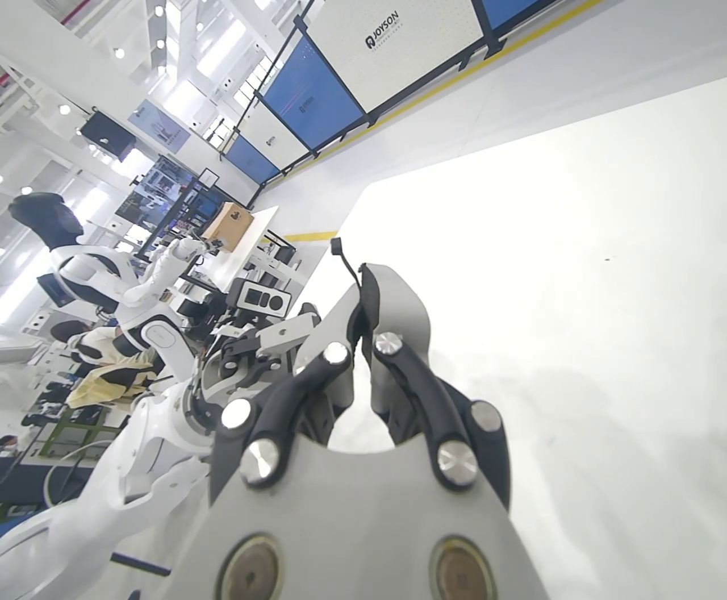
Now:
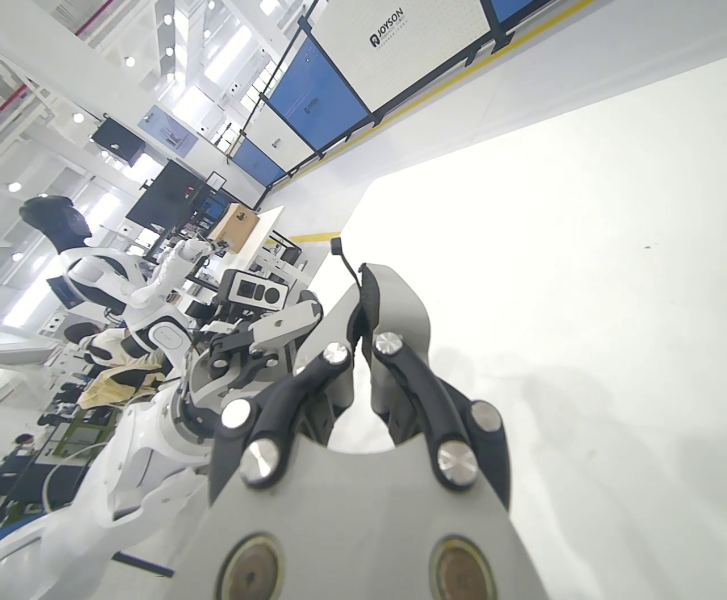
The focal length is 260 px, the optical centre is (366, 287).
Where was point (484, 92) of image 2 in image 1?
[477, 98]
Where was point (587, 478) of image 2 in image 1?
[556, 464]
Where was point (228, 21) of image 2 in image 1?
[222, 15]
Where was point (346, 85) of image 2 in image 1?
[341, 85]
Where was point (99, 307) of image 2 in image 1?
[90, 306]
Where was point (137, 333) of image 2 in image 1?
[129, 331]
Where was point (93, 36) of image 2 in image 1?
[80, 26]
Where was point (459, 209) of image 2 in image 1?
[450, 219]
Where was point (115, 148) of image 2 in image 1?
[104, 142]
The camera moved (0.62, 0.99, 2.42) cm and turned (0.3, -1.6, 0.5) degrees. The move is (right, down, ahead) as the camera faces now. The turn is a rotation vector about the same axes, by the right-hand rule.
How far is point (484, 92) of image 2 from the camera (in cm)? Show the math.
In image 1: (477, 98)
Lens distortion: small
Without the rotation = (477, 98) rotated by (-0.3, 1.6, -0.5) degrees = (484, 97)
Parallax in y = 97 - 92 = 5 px, too small to triangulate
Estimated depth ~ 165.3 cm
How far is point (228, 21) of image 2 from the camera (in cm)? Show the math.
In image 1: (222, 15)
Lens distortion: too large to triangulate
Estimated depth ~ 383.9 cm
